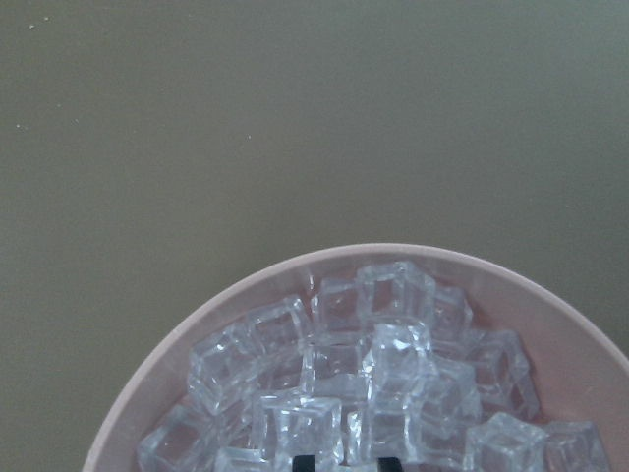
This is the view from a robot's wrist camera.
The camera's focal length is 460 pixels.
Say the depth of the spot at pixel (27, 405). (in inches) 9.9 inches
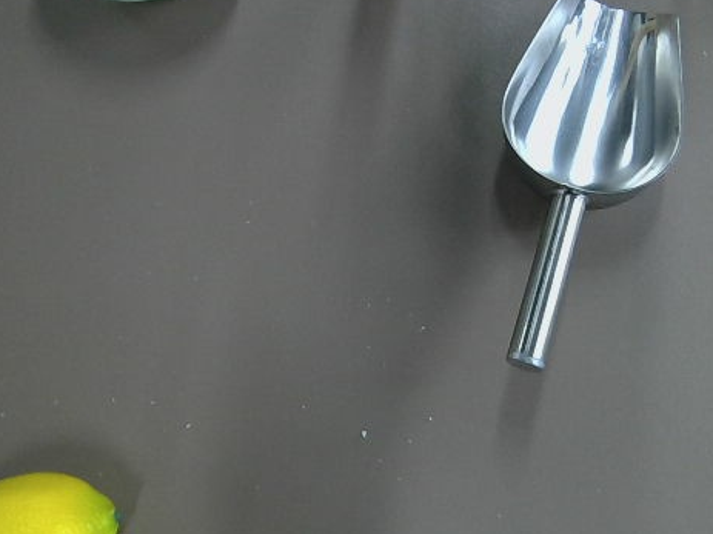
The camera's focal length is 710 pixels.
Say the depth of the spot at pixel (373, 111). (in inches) 17.0 inches
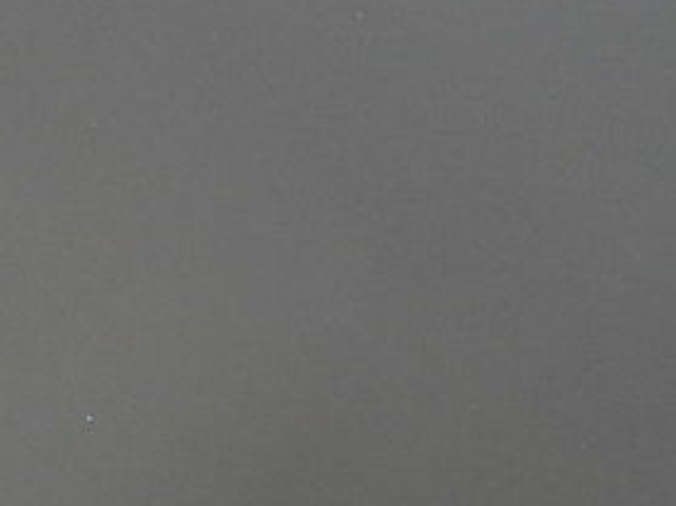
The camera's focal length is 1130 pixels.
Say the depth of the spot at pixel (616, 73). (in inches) 11.6 inches
